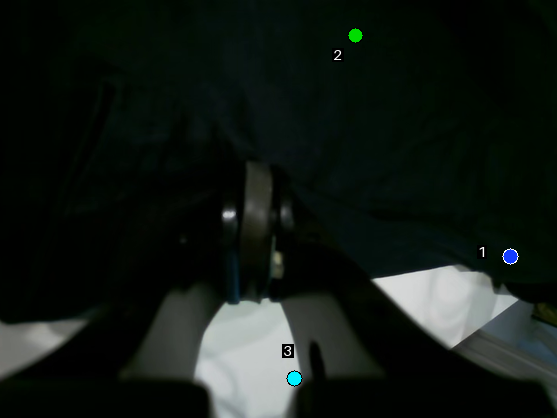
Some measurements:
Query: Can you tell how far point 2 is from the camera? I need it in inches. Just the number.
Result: 7.5
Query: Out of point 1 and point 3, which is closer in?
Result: point 3
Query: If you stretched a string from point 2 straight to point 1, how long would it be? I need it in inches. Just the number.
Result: 11.4
